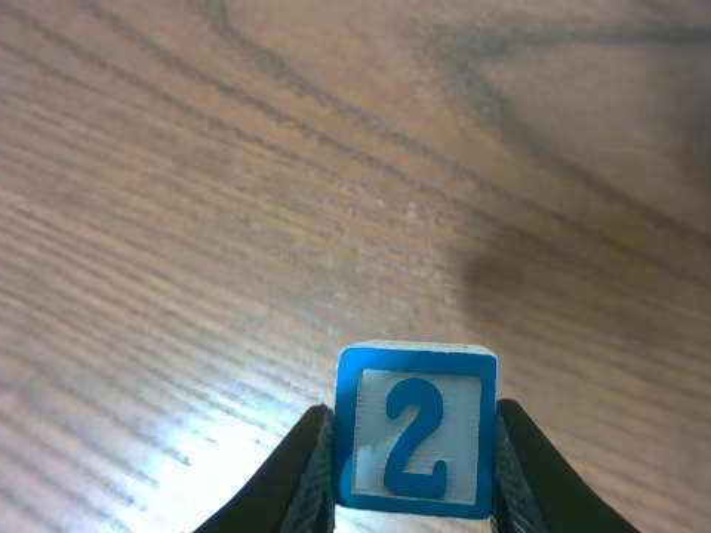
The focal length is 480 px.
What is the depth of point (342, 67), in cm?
18.2
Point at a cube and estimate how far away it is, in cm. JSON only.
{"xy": [416, 387], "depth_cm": 8.5}
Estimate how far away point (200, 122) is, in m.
0.185
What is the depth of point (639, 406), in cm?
16.2
